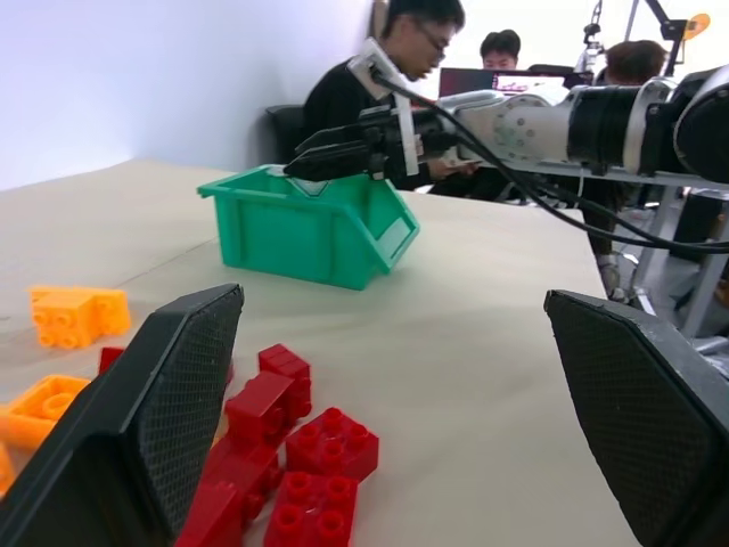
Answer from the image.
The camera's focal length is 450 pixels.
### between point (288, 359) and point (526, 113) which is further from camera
point (526, 113)

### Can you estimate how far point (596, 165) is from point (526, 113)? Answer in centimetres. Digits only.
6.8

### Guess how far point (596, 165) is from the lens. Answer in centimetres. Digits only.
34.6

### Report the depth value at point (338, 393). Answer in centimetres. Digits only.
29.4

